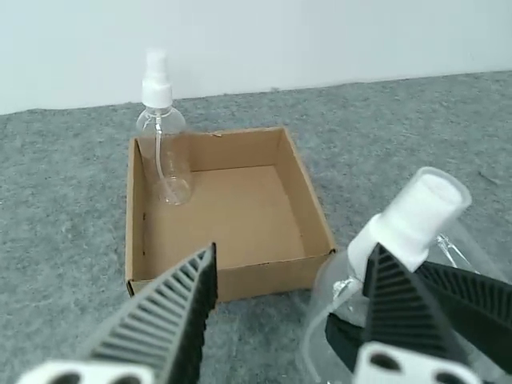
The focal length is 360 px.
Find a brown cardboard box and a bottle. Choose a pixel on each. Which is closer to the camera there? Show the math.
Brown cardboard box: pixel (253, 204), depth ≈ 41.6 cm
Bottle: pixel (161, 123), depth ≈ 34.9 cm
Comparison: 34.9 < 41.6
Closer to the camera: bottle
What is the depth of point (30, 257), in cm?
34.7
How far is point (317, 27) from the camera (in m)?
0.54
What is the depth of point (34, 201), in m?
0.39
